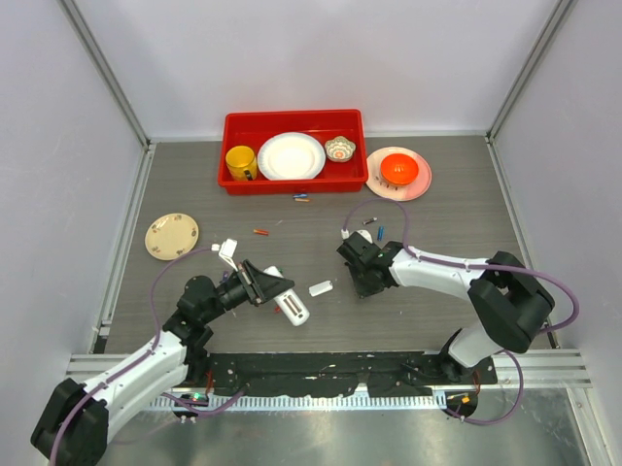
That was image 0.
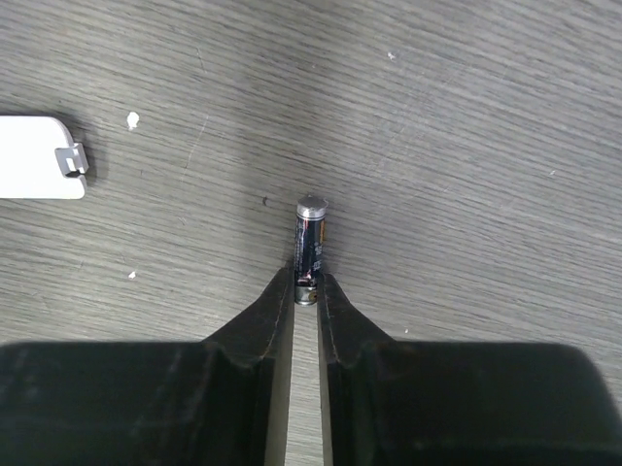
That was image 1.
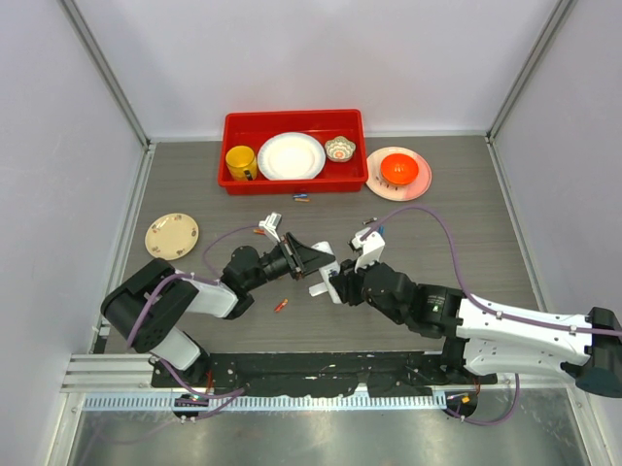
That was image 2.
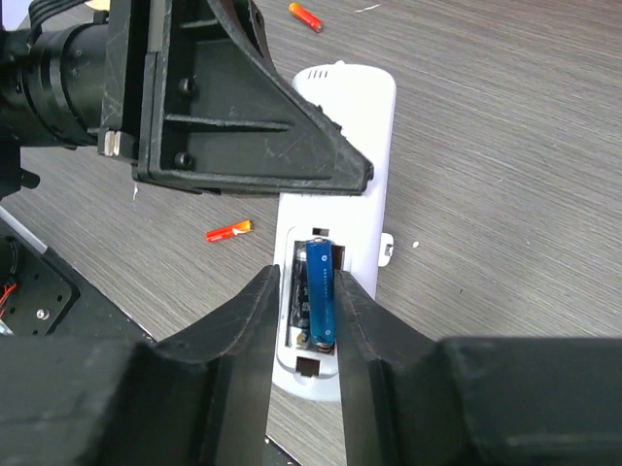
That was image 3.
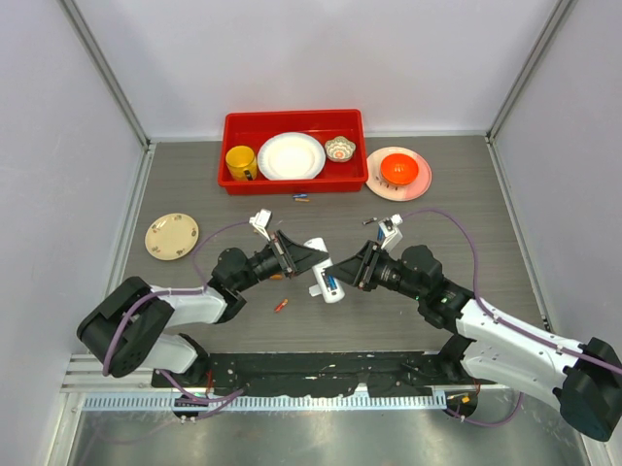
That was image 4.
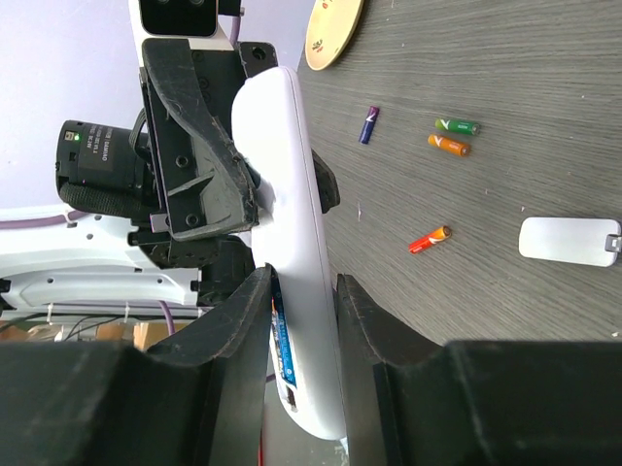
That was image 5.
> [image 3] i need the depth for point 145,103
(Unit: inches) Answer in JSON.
{"value_in": 5.7}
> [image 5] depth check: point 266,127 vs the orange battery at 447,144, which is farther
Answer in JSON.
{"value": "orange battery at 447,144"}
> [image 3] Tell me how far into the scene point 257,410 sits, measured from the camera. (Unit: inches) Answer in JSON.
{"value_in": 4.1}
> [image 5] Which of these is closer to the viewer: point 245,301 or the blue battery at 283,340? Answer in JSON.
{"value": "point 245,301"}
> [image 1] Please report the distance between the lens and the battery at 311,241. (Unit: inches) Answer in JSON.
{"value_in": 5.2}
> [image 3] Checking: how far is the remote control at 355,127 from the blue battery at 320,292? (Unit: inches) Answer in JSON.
{"value_in": 2.6}
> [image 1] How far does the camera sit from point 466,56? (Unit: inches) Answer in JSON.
{"value_in": 4.4}
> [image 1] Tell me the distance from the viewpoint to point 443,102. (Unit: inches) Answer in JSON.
{"value_in": 4.6}
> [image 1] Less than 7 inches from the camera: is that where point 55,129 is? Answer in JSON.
{"value": true}
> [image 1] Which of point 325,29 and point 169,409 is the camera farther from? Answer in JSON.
{"value": "point 325,29"}
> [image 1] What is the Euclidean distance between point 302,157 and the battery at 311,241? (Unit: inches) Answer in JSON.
{"value_in": 1.1}
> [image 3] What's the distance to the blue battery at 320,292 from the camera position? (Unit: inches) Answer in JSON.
{"value_in": 5.7}
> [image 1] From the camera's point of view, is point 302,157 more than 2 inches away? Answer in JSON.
{"value": true}
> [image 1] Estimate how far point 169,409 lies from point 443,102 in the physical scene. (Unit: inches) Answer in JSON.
{"value_in": 4.5}
